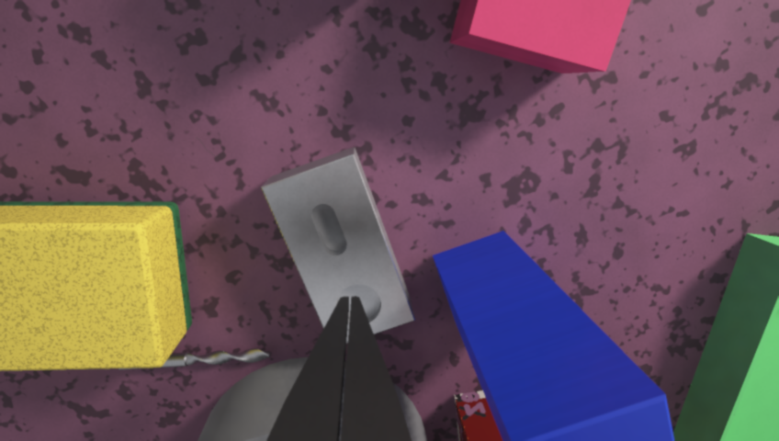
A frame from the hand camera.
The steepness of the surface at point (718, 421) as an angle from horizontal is 90 deg.
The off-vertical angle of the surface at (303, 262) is 90 deg.
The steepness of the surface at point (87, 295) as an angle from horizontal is 0 deg.
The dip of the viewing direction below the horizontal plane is 73 deg.
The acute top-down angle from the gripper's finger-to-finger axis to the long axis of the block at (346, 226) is 71 deg.
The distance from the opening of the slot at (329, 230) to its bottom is 6 millimetres.
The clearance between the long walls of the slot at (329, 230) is 9 millimetres.
